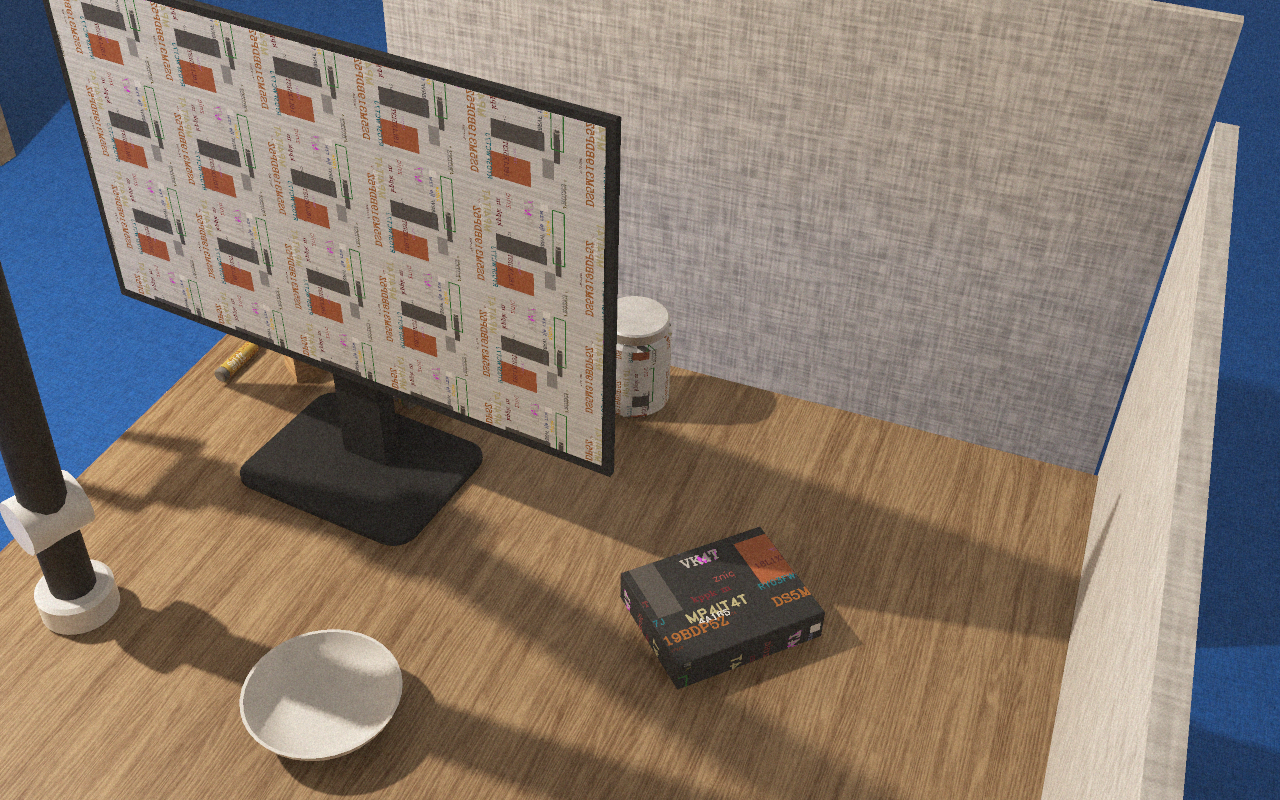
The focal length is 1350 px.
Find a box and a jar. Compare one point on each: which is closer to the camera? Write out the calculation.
Box: pixel (720, 606), depth ≈ 127.5 cm
Jar: pixel (642, 356), depth ≈ 147.3 cm
Depths: 127.5 < 147.3
Closer: box
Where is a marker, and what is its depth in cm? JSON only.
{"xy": [236, 361], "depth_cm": 157.2}
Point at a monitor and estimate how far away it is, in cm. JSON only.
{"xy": [358, 241], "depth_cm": 124.9}
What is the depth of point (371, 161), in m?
1.181
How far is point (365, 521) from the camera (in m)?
1.384
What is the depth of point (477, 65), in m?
1.813
